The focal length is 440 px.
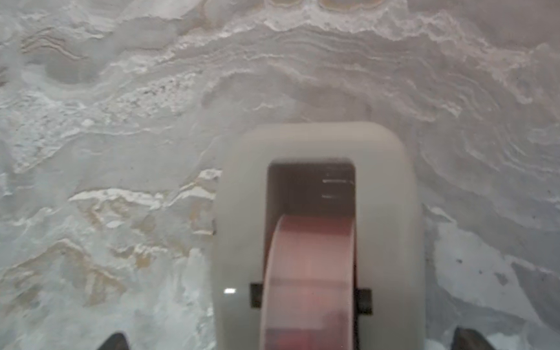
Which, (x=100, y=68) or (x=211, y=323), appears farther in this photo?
(x=100, y=68)

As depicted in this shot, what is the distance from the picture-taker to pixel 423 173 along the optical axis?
5.99 inches

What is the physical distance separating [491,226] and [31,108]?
0.197m

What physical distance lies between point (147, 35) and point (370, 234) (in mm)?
139

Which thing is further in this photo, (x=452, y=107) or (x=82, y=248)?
(x=82, y=248)

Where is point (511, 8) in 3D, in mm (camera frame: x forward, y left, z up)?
(151, -86, 58)

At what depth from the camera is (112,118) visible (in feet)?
0.620

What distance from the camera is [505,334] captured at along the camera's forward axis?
0.140 meters

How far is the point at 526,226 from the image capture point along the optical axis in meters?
0.142

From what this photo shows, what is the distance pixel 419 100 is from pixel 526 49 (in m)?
0.042

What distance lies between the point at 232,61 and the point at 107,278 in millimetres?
93

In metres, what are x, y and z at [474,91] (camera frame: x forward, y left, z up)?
(0.151, -0.070, 0.028)

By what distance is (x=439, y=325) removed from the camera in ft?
0.477

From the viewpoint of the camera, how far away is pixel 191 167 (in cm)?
17.6

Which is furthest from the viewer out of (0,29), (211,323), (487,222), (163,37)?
(0,29)

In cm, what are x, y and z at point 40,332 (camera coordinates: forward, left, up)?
(18.2, 9.3, -5.5)

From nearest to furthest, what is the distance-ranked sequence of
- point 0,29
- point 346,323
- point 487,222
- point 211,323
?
point 346,323, point 487,222, point 211,323, point 0,29

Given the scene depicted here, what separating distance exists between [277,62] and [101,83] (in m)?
0.080

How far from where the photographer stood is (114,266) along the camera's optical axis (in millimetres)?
178

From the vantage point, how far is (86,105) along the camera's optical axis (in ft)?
0.634

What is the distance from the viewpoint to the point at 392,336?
0.332ft

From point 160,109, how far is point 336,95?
0.245 feet

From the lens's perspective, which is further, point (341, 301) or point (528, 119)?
point (528, 119)
